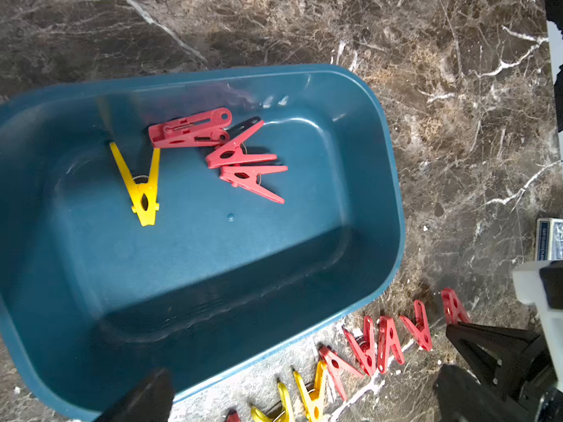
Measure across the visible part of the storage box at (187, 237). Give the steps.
Actual span ≈ 16.3 cm
Endpoints: (149, 77), (222, 378)
Apparent span = sqrt((222 - 149)^2 + (378 - 77)^2) = 310 px
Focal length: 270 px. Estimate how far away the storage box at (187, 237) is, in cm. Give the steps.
Depth = focal length * actual span / apparent span = 270 * 16.3 / 310 = 14.2 cm
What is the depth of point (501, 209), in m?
0.38
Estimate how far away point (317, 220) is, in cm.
25.9
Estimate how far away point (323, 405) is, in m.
0.27
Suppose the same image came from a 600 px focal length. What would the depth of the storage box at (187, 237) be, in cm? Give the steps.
Depth = focal length * actual span / apparent span = 600 * 16.3 / 310 = 31.5 cm
